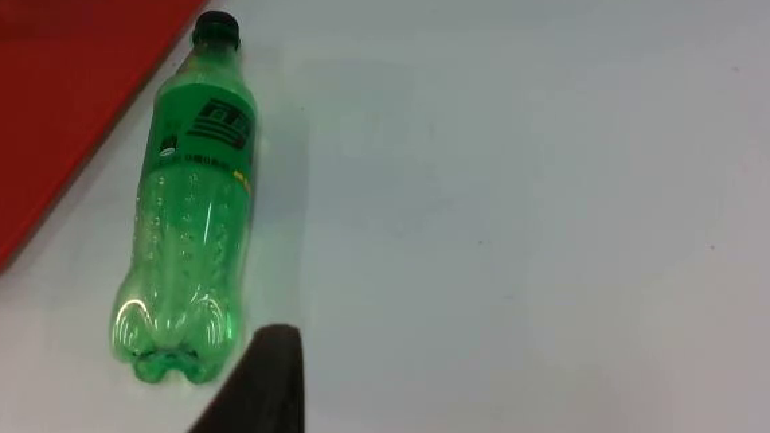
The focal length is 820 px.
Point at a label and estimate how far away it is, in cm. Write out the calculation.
Location: (203, 125)
Endpoints: (152, 126), (253, 143)
Apparent size = √((253 - 152)² + (143 - 126)²) = 102 px
Actual size ≈ 5.7 cm
Depth = focal length × actual size / apparent size = 820 × 5.7 / 102 = 45.8 cm
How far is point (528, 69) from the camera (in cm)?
54.8
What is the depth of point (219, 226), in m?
0.424
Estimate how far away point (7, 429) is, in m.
0.404
